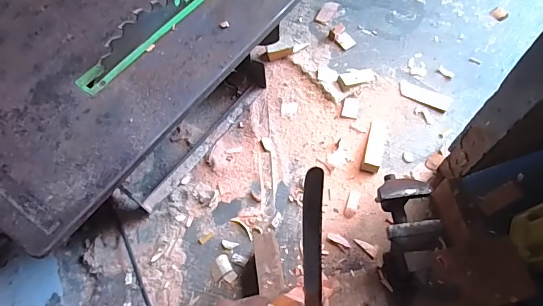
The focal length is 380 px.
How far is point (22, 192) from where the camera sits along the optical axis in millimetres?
405

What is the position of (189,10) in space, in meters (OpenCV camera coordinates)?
(-0.107, -0.189, 0.505)

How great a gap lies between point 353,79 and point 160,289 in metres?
0.488

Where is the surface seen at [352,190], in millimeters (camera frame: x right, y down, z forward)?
(139, 63, 634)

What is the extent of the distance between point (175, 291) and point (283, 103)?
365 mm

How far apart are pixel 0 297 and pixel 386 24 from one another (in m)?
0.816

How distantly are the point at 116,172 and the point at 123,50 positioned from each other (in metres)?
0.151

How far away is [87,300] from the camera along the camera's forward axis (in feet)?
1.950

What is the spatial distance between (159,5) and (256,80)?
0.277 meters

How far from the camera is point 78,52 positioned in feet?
1.572

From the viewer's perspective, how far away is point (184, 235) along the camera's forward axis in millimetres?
629

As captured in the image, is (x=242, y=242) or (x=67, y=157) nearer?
(x=67, y=157)

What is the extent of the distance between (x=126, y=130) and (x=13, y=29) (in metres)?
0.213

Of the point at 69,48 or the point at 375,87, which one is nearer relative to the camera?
the point at 69,48

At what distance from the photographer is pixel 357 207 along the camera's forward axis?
24.49 inches

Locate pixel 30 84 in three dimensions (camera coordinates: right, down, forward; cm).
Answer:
(-27.8, -8.0, 45.9)

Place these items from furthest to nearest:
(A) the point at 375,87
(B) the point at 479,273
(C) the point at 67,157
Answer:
(A) the point at 375,87 > (B) the point at 479,273 > (C) the point at 67,157

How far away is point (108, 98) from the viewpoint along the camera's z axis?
17.79 inches

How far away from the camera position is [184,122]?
0.703 m

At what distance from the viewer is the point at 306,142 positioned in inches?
26.66

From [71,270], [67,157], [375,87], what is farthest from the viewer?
[375,87]

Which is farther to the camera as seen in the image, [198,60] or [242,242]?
[242,242]

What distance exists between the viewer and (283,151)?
673 mm
